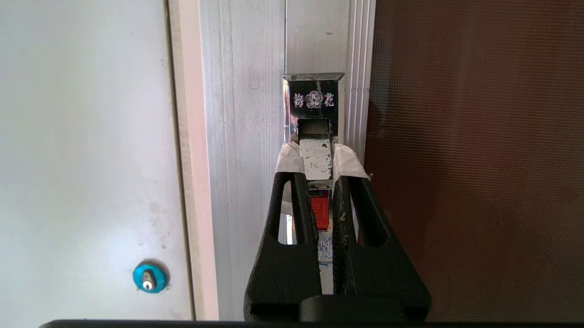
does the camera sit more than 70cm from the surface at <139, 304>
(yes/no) No.
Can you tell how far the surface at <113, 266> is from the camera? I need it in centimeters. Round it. The depth is 28cm.
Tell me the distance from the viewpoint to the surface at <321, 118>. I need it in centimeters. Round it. About 15cm.
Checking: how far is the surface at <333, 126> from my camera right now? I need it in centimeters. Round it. Depth: 15cm.
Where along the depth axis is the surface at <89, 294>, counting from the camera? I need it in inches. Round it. Roughly 11in from the viewpoint.
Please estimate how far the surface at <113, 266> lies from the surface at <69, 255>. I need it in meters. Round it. I'd say 0.04m.
